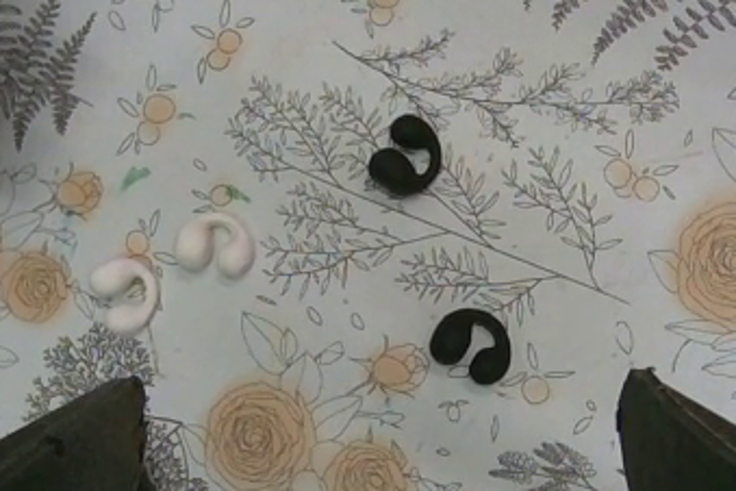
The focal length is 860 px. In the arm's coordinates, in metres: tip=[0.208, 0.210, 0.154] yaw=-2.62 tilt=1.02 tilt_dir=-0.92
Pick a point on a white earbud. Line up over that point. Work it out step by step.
White earbud: pixel (198, 235)
Going straight down, the gripper lands at: (475, 401)
Offset right in the image ~ -0.096 m
Offset up in the image ~ 0.058 m
Image right, in the arm's axes = (cos(yaw), sin(yaw)) = (cos(-2.62), sin(-2.62)) = (-0.867, -0.498)
Image up, in the arm's axes = (-sin(yaw), cos(yaw)) = (0.498, -0.867)
Move = offset right * image right + offset up * image up = -0.096 * (-0.867, -0.498) + 0.058 * (0.498, -0.867) = (0.112, -0.002) m
New position = tip + move = (0.208, 0.210) + (0.112, -0.002) = (0.320, 0.208) m
Distance to move = sqrt(0.112**2 + (-0.002)**2) = 0.112 m
Already lined up (within 0.02 m)? 0.112 >= 0.02, so no
